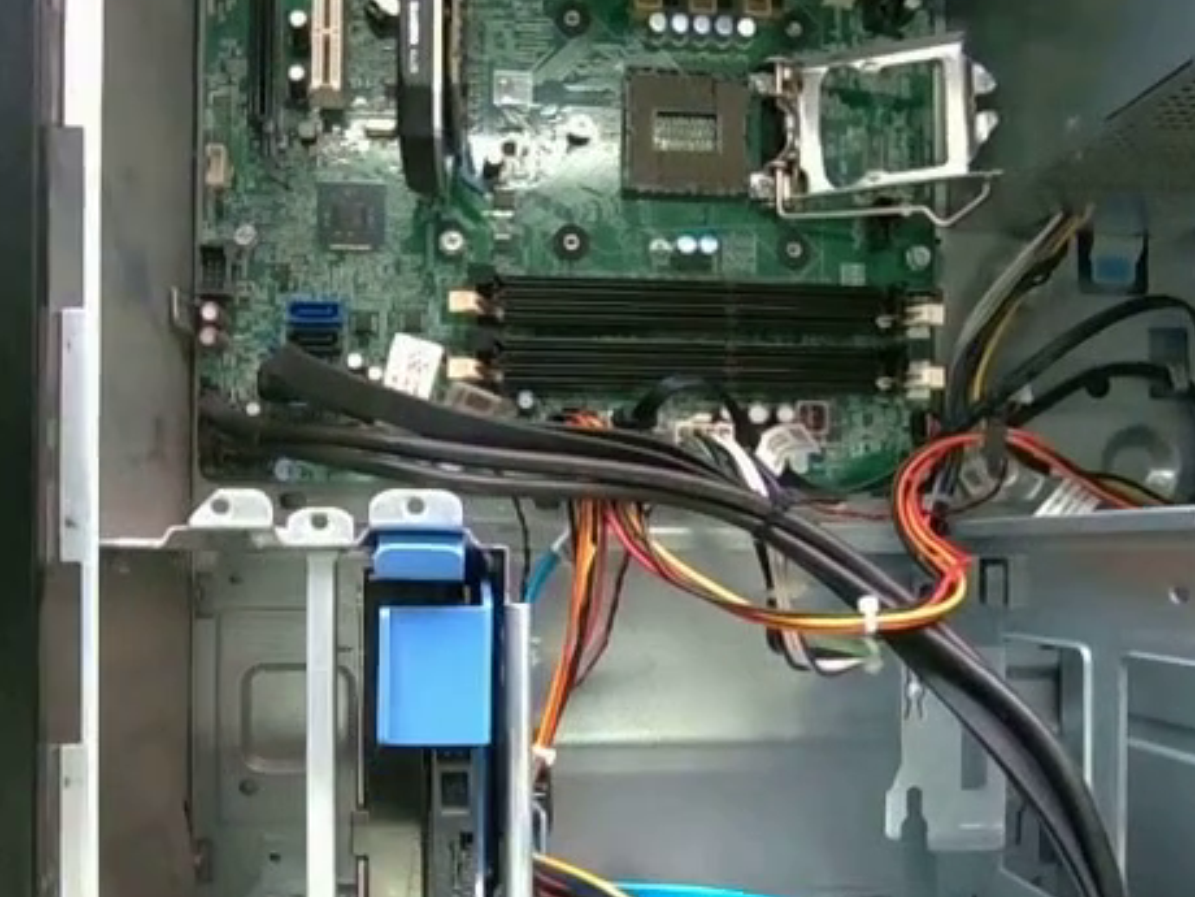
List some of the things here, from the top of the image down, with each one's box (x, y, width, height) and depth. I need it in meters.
metal CPU socket bracket: [751, 34, 247, 195], 0.341 m
blue plastic latch: [1088, 234, 58, 57], 0.362 m
orange wire bundle: [533, 416, 80, 348], 0.286 m
blue plastic latch: [371, 530, 97, 52], 0.189 m
blue plastic latch: [377, 585, 117, 164], 0.194 m

